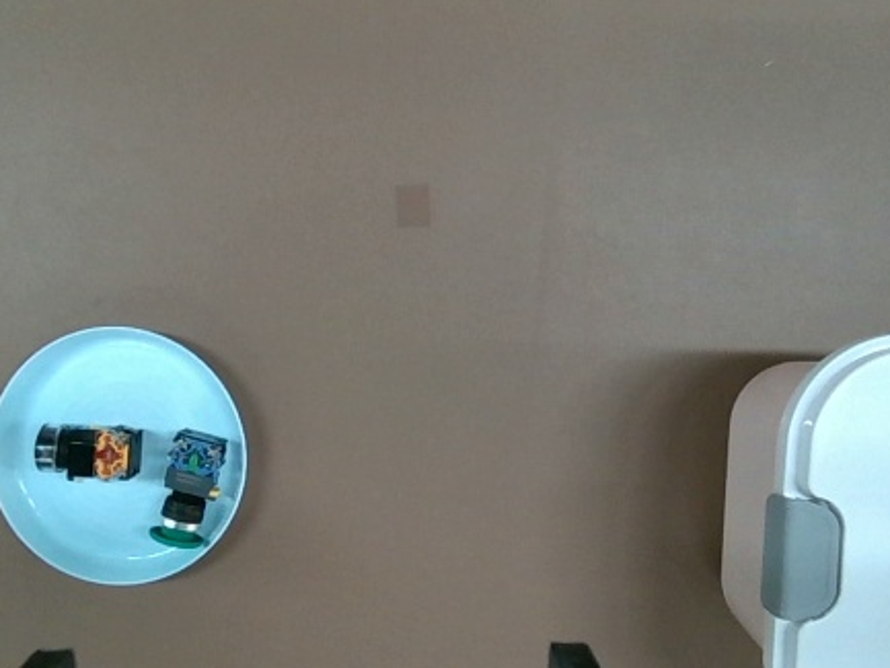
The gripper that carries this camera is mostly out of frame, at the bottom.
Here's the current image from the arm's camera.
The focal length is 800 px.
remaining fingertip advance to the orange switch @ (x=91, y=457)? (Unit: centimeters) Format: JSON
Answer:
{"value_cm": 38.3}
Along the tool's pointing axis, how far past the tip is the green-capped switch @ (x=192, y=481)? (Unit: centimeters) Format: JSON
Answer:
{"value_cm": 38.0}
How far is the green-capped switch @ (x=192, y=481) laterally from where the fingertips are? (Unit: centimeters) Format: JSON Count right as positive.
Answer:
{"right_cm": -11.1}
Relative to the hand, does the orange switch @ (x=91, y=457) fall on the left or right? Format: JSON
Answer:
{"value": "left"}
